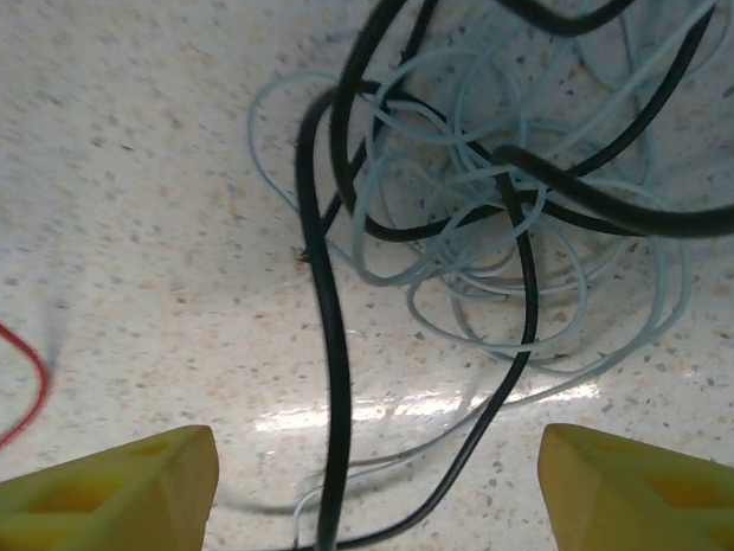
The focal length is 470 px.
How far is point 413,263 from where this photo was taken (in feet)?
0.457

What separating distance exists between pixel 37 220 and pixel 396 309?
13.8 cm

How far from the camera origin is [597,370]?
13.2cm

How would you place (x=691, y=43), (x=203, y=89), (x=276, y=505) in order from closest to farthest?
1. (x=691, y=43)
2. (x=203, y=89)
3. (x=276, y=505)

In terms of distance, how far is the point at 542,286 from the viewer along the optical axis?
0.131 meters

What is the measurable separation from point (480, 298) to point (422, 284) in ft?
0.057

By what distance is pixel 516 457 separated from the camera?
0.143 m

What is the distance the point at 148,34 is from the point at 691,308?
0.180 m

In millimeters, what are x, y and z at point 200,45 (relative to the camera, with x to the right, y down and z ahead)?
(-51, -71, 143)

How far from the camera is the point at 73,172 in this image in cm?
16.4

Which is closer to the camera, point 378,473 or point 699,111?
point 699,111

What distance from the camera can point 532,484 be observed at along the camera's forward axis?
14.3 centimetres

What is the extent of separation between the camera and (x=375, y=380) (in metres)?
0.150

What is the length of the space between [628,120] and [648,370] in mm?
68

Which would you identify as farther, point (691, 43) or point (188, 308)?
point (188, 308)

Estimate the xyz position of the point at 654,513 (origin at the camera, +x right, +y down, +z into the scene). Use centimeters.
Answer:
(3.7, 3.1, 5.9)

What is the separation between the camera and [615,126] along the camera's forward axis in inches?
4.69
